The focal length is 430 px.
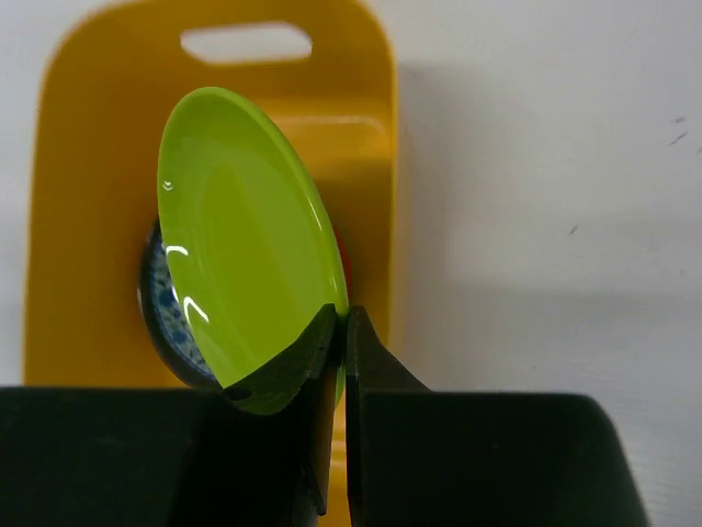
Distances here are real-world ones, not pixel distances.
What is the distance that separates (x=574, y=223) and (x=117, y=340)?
1.016 ft

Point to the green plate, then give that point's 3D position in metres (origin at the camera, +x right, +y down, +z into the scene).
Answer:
(240,236), at (-0.055, -0.011, 0.199)

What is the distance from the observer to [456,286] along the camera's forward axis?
29.1 cm

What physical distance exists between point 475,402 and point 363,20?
0.212m

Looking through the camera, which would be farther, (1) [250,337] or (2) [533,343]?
(2) [533,343]

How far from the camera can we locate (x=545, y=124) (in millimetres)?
277

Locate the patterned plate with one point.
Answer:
[165,314]

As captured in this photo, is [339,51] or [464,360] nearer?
[339,51]

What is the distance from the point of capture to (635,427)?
263 millimetres

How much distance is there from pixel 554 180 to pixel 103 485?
0.960 feet

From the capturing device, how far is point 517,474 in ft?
0.098

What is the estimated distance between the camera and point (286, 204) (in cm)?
17.0

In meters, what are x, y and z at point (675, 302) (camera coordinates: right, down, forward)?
(0.191, 0.025, 0.258)

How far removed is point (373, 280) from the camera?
0.301 m

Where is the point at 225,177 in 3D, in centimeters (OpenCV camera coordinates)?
(-6.1, -3.8, 19.5)

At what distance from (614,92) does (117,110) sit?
31.5cm

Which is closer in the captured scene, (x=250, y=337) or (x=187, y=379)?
(x=250, y=337)

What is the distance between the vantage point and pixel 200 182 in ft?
0.676

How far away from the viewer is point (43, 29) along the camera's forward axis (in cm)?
38.5

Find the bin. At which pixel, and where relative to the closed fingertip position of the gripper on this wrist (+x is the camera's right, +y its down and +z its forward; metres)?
(77, 198), offset (-0.165, -0.057, 0.107)
